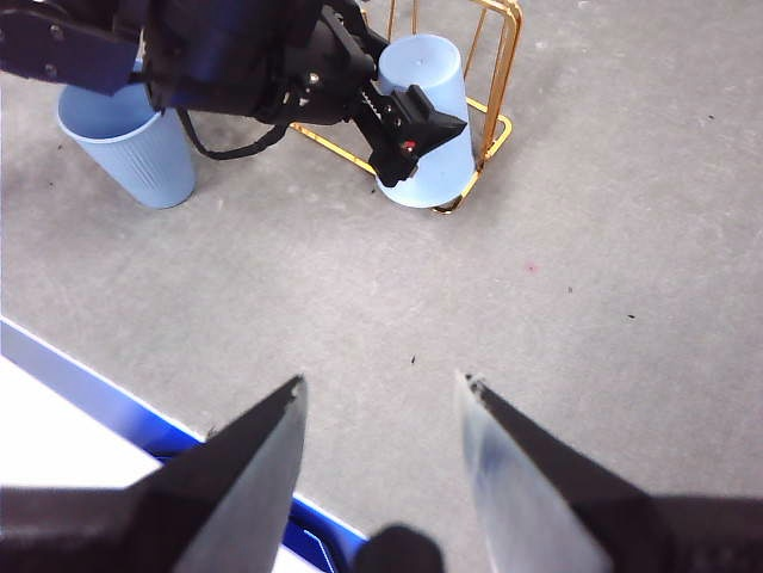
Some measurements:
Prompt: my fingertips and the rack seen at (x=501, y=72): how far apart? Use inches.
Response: 13.7

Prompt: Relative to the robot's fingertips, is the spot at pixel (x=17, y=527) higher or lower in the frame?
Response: lower

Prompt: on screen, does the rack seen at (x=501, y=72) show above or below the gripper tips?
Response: above

